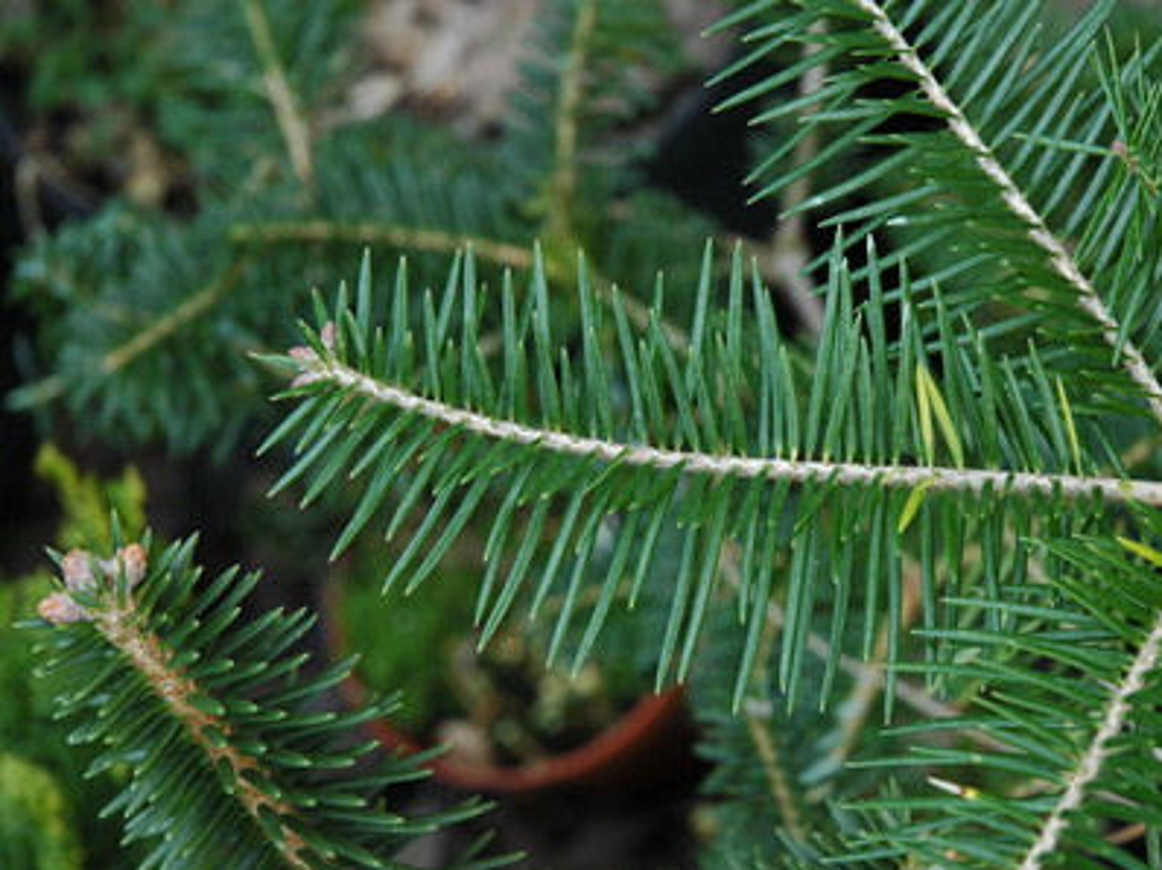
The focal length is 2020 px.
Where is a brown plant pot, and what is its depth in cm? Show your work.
Location: (570, 769)
Edges: (345, 699), (690, 766)
Size in the image = √((690 − 345)² + (766 − 699)²) = 351 px
Physical size ≈ 13.0 cm
Depth = focal length × physical size ÷ size in the image = 2020 × 13.0 ÷ 351 = 74.8 cm
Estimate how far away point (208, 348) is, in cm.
57.1
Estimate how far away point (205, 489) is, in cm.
86.2
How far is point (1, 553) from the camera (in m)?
0.851
